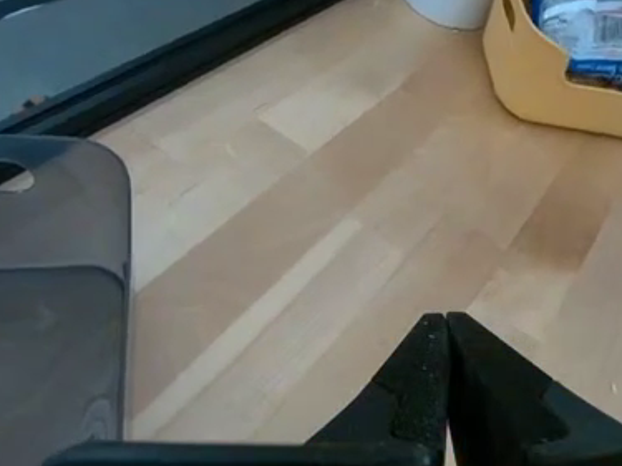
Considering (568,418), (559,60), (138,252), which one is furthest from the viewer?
(559,60)

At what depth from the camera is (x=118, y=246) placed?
0.27m

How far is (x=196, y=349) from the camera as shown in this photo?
278 millimetres

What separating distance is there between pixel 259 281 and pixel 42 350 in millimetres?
106

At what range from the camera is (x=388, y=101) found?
416 millimetres

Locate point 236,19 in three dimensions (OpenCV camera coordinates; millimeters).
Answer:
(-54, -161, 417)

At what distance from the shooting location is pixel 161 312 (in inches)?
11.32

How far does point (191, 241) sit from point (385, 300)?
115 millimetres

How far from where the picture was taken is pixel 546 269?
1.117ft

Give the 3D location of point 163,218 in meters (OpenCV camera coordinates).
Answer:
(-0.082, -0.008, 0.322)

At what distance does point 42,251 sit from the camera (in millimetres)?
290

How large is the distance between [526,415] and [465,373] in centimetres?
1.8

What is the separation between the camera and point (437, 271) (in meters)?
0.33

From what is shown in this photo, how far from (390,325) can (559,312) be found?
0.12 meters

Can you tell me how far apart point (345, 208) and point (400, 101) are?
0.403 ft

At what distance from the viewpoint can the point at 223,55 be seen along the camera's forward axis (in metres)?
0.41

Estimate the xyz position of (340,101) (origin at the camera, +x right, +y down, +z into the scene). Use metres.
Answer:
(0.024, -0.099, 0.407)

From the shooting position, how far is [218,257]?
0.31m

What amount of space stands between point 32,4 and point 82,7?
0.13 metres

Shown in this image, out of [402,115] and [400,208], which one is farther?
[402,115]

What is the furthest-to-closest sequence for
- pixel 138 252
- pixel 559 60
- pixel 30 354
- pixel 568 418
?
1. pixel 559 60
2. pixel 138 252
3. pixel 30 354
4. pixel 568 418

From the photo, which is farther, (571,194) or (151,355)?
(571,194)

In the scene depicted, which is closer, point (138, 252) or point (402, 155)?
point (138, 252)
